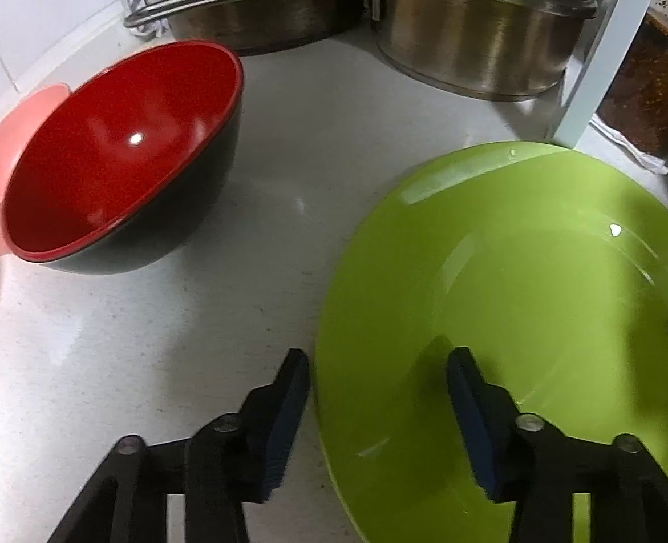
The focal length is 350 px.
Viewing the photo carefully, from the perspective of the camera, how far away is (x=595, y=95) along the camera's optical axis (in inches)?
4.51

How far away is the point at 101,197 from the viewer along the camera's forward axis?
147 mm

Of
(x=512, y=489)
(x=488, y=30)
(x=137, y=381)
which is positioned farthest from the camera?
(x=488, y=30)

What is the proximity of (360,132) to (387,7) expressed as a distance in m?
0.09

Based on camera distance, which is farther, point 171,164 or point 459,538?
point 171,164

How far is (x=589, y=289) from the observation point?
12.9 cm

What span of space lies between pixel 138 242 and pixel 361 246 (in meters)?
0.08

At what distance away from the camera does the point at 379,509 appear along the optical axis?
0.09m

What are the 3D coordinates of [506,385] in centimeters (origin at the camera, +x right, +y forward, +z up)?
(6.4, 11.6, -4.3)

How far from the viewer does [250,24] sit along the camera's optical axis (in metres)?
0.20

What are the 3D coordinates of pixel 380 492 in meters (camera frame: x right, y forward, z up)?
(0.012, 0.092, -0.068)

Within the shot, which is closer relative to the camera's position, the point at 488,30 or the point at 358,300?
the point at 358,300

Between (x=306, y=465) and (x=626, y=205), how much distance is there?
19.4 cm

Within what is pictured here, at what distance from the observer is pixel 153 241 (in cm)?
10.9

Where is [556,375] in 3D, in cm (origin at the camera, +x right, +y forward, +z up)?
(8.7, 11.5, -4.3)

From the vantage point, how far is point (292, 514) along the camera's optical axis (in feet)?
0.34

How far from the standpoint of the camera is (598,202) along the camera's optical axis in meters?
0.14

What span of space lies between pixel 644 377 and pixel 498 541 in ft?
0.33

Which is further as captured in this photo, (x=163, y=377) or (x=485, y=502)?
(x=163, y=377)

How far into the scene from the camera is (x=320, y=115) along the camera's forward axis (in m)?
0.19

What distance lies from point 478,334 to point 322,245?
0.243 ft

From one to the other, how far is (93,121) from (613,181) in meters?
0.27

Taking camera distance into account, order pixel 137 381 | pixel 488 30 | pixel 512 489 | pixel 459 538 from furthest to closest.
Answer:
pixel 488 30 > pixel 137 381 > pixel 459 538 > pixel 512 489
